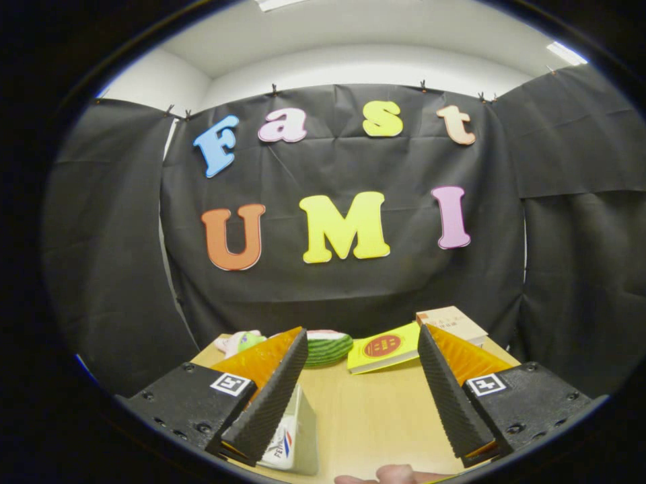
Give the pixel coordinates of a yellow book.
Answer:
[384,349]

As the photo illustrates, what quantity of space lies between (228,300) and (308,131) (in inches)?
36.40

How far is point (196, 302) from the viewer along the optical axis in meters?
0.90

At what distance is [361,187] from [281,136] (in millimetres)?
455

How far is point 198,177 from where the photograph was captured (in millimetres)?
886

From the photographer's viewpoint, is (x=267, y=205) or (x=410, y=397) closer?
(x=410, y=397)

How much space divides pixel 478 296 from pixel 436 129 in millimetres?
946

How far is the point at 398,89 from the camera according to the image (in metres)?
0.81

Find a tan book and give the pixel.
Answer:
(453, 323)

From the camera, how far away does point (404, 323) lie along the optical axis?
0.82 m

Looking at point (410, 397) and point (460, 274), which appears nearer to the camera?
point (410, 397)

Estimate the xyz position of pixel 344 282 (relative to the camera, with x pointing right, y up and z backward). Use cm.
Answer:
(8.1, -18.4, -84.3)

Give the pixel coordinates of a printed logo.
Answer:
(287, 440)

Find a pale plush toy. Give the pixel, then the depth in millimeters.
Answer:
(238, 341), 626 millimeters

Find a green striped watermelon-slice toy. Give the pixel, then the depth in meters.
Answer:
(328, 349), 0.606 meters

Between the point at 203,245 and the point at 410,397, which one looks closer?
the point at 410,397

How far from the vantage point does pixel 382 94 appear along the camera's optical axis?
814mm

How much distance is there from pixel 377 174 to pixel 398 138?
0.772 ft

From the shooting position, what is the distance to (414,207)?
2.689 ft

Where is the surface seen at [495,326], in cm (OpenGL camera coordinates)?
(86.2, -51.4, -76.6)

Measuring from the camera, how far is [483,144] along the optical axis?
752 millimetres

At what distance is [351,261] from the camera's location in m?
0.84
